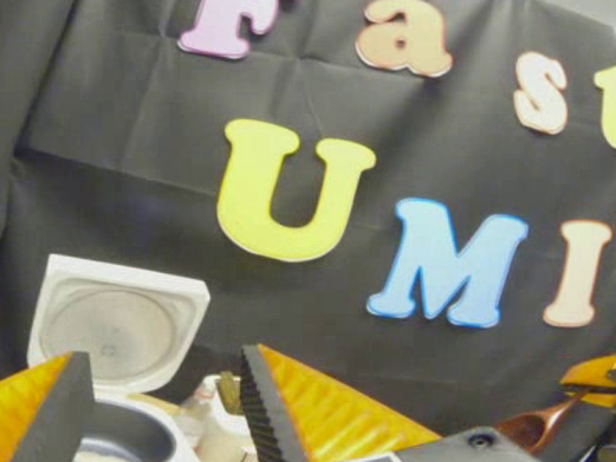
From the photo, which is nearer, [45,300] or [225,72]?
[45,300]

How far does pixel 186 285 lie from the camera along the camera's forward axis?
0.676 m

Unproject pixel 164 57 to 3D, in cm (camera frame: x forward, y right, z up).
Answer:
(105.4, -37.1, 52.8)

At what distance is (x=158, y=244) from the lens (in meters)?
1.013

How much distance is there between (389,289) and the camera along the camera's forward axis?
41.97 inches

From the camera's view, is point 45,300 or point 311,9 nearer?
point 45,300

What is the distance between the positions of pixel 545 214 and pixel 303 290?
2.179ft

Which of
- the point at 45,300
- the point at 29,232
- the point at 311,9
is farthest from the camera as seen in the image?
the point at 311,9

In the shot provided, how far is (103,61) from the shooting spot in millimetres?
1030

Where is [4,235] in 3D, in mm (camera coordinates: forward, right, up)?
(961, -777, -42)

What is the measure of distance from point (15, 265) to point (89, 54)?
2.292 ft

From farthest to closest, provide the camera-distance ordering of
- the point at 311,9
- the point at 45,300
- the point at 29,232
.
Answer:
the point at 311,9 → the point at 29,232 → the point at 45,300

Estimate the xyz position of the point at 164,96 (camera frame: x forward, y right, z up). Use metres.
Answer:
(1.044, -0.362, 0.393)

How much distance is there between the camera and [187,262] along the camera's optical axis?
1023 mm

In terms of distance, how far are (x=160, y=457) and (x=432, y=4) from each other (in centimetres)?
134.4

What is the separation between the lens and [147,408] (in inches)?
26.09

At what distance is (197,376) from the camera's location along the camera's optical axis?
3.320ft

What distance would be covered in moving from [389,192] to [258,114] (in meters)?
0.389

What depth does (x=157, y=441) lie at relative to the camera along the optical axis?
613mm

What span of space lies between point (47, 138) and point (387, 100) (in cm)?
89.3

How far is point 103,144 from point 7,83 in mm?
315

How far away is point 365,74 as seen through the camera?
1.076 m

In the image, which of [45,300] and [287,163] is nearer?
[45,300]
